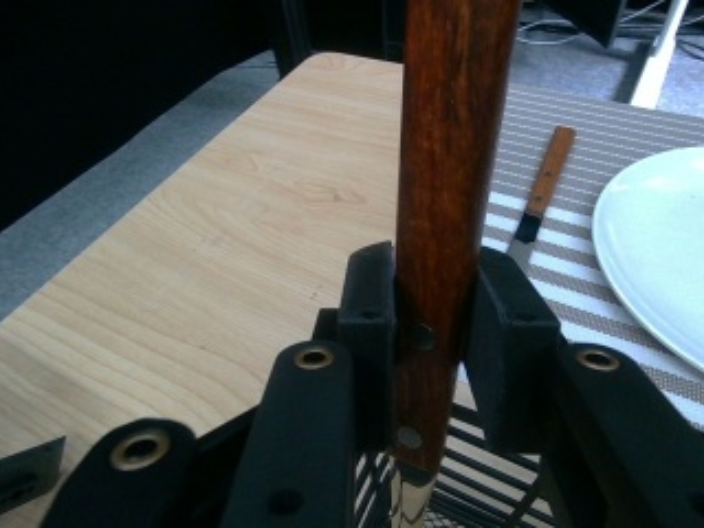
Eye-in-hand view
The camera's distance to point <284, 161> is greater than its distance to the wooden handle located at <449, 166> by 32 centimeters.
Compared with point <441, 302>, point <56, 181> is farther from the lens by 104 centimeters.
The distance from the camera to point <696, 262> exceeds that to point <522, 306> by 20 centimeters.
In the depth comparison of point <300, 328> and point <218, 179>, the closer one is point <300, 328>.
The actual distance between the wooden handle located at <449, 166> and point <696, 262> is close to 28 centimeters.
